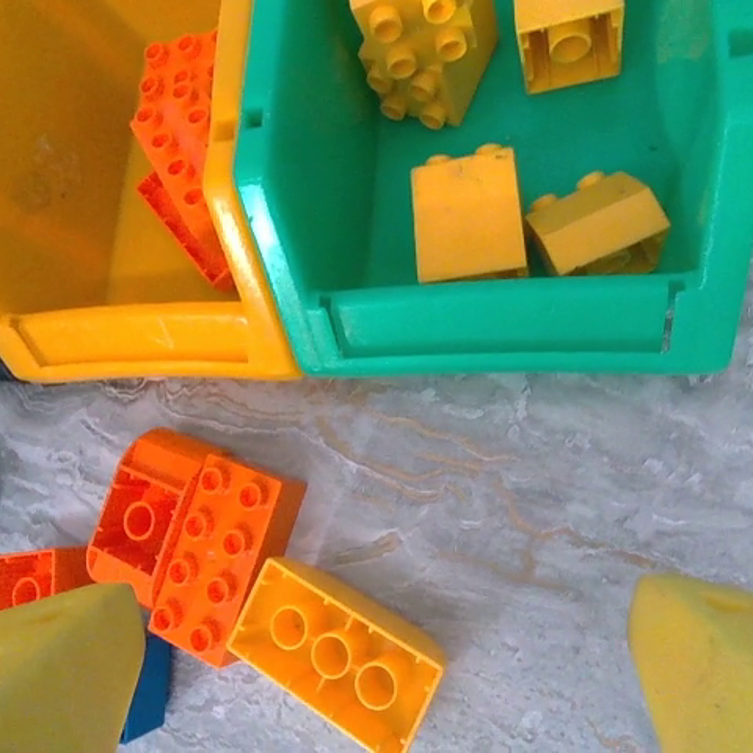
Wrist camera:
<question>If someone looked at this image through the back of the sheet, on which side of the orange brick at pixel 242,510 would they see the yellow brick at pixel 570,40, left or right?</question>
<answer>Left</answer>
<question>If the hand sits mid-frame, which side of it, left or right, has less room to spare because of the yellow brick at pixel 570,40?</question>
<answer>Right</answer>
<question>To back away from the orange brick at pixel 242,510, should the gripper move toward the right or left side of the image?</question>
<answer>Right</answer>
